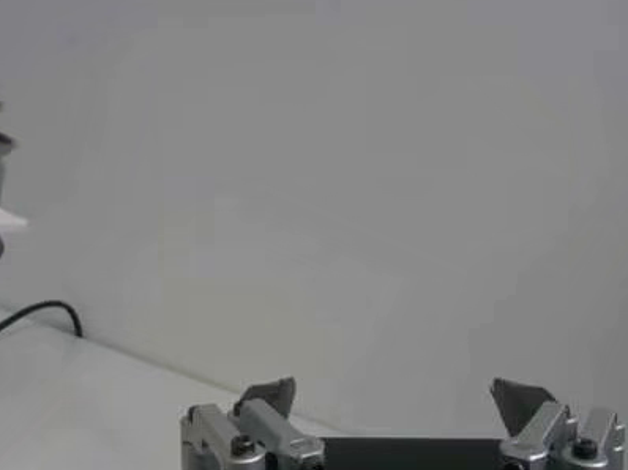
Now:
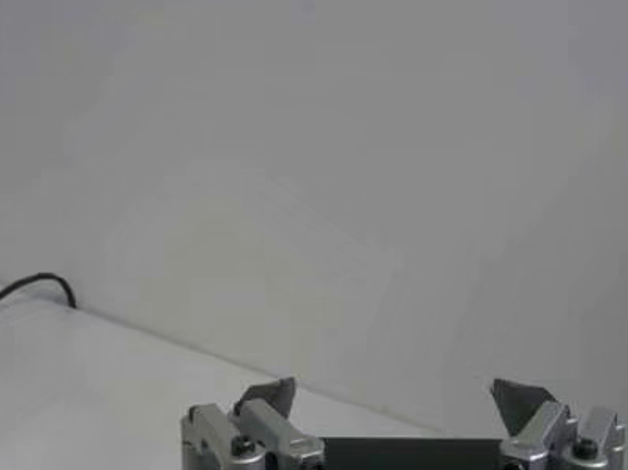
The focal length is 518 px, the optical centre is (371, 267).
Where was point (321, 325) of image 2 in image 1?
[326, 356]
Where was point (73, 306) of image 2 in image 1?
[78, 334]
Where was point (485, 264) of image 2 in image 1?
[489, 296]
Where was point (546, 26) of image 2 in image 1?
[547, 71]
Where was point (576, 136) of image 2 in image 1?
[577, 174]
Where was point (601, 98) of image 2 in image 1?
[600, 139]
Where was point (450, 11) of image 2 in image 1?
[456, 57]
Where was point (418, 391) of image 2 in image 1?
[422, 425]
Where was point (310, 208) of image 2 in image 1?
[318, 241]
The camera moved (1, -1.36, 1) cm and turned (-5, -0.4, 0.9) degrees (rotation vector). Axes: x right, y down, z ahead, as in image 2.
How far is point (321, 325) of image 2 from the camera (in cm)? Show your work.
Match in image 1: (326, 356)
Lens distortion: small
Without the rotation = (326, 356) rotated by (5, 0.4, -0.9) degrees = (331, 311)
Parallax in y = 311 − 325 = -14 px
Pixels from centre = 311 − 267 = 44 px
Depth = (focal length × move down − pixels from centre × move ahead) / parallax = (518 × (-1.36) − 44 × 1) / (-14) = (-704.48 − 44) / (-14) = -748.48 / (-14) = 53.5 cm
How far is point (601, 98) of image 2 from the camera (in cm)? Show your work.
Match in image 1: (600, 139)
Lens distortion: small
Without the rotation = (600, 139) rotated by (5, 0.4, -0.9) degrees = (608, 86)
Parallax in y = 86 − 98 = -12 px
Pixels from centre = 86 − 267 = -181 px
Depth = (focal length × move down − pixels from centre × move ahead) / parallax = (518 × (-1.36) − (-181) × 1) / (-12) = (-704.48 − (-181)) / (-12) = -523.48 / (-12) = 43.6 cm
